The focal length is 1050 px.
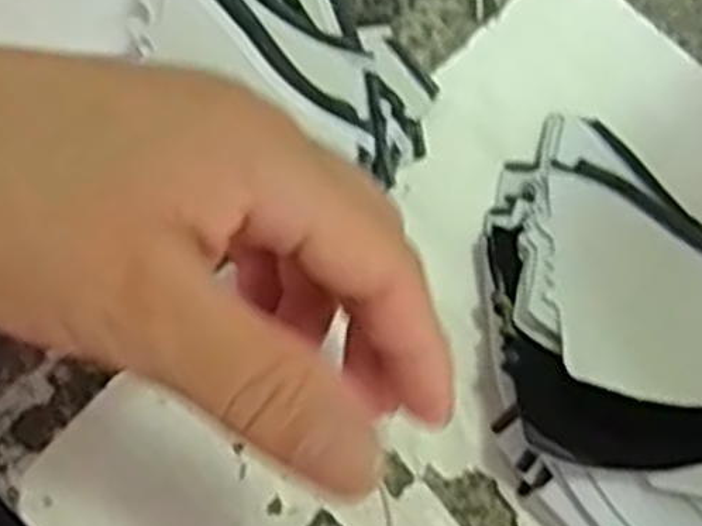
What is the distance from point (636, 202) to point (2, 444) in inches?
8.09

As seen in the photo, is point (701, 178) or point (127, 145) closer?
point (127, 145)

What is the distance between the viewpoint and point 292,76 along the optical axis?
32.6 cm

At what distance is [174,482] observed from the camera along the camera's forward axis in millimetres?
327

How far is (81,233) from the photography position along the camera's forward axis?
201 millimetres

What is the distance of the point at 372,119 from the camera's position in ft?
1.068

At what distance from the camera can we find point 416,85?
336 mm

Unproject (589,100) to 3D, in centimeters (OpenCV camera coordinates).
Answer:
(7.8, -5.3, 33.7)

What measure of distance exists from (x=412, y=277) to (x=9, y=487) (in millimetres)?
161

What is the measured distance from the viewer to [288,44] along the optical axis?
0.329 metres

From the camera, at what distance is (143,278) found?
20.3cm

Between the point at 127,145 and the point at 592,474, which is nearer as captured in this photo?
the point at 127,145

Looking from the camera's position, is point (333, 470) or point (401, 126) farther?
point (401, 126)

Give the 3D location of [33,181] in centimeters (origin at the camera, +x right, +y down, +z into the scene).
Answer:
(-5.9, -1.5, 20.0)

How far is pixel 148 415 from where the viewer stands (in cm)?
33.0

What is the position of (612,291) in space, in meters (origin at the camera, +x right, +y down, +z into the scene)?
(0.076, 0.008, 0.301)

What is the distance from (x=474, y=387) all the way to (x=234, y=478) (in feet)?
0.255

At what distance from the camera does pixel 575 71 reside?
1.109ft

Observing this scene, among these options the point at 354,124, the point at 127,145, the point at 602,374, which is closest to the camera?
the point at 127,145

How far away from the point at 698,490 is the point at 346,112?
0.150 metres

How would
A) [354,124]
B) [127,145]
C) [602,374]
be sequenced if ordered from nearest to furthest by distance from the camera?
[127,145] → [602,374] → [354,124]

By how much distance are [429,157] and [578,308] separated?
73 millimetres

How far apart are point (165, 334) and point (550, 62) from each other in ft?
0.609
